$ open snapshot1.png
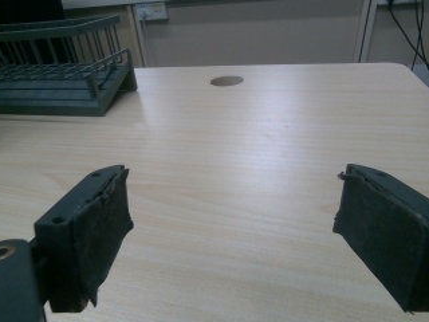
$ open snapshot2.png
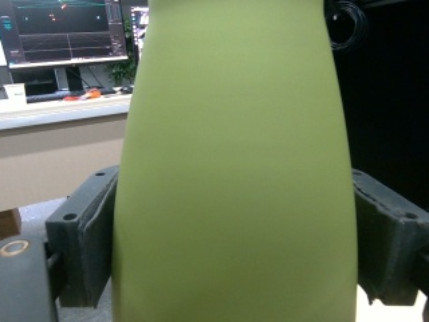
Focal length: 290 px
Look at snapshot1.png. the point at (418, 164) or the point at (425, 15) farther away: the point at (425, 15)
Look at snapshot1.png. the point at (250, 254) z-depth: 17.3 cm
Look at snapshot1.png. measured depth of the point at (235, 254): 17.4 cm
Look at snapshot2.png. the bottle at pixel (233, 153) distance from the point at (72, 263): 4.6 cm
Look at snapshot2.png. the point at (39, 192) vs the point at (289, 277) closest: the point at (289, 277)
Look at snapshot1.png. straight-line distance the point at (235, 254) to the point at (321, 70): 37.6 cm
